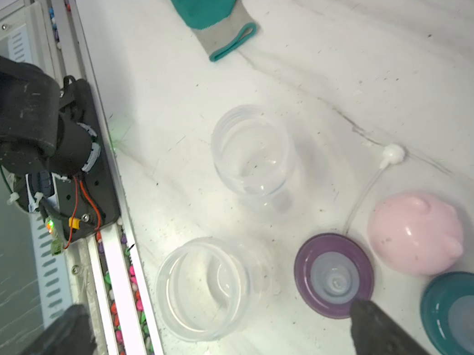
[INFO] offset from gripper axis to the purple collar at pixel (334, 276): Right: 3.9 inches, then down: 4.8 inches.
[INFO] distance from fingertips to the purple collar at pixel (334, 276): 7.9 inches.
